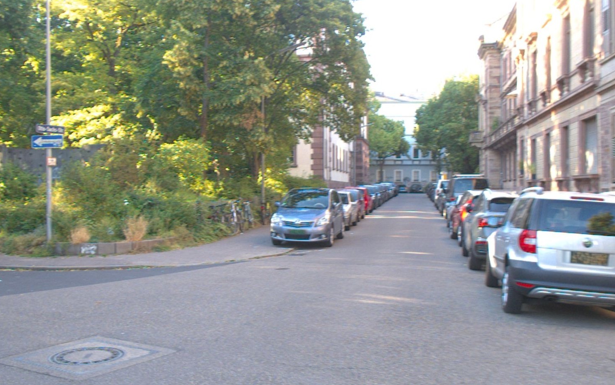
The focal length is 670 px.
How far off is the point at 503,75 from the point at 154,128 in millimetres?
36902

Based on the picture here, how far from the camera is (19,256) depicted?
16735 millimetres

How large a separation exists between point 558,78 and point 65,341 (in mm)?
25634

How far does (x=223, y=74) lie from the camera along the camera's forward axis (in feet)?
81.1

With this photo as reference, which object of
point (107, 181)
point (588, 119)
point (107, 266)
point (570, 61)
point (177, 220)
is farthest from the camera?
point (570, 61)

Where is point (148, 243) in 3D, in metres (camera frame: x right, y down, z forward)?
(-4.02, 1.23, 16.97)

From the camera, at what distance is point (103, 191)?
17.9 metres

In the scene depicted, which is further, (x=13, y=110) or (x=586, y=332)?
(x=13, y=110)

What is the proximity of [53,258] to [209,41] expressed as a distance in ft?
46.9

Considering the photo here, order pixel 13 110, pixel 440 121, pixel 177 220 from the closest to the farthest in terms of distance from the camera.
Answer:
pixel 177 220 < pixel 13 110 < pixel 440 121

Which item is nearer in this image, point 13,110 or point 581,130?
point 581,130

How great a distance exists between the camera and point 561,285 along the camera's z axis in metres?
8.52

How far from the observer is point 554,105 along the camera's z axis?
32.6 metres

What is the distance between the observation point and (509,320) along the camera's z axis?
28.6 feet

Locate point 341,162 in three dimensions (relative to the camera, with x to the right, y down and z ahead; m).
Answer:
(3.39, -2.79, 66.84)

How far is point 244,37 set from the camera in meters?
27.9

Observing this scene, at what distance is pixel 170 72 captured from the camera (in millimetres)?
26578

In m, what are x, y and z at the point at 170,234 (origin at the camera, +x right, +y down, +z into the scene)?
(-3.64, 1.06, 17.75)

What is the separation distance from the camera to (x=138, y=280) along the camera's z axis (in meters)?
12.5

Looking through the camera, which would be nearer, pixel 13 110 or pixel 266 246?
pixel 266 246

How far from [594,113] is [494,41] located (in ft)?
124

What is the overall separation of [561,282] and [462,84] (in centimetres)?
6313

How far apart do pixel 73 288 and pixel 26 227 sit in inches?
299
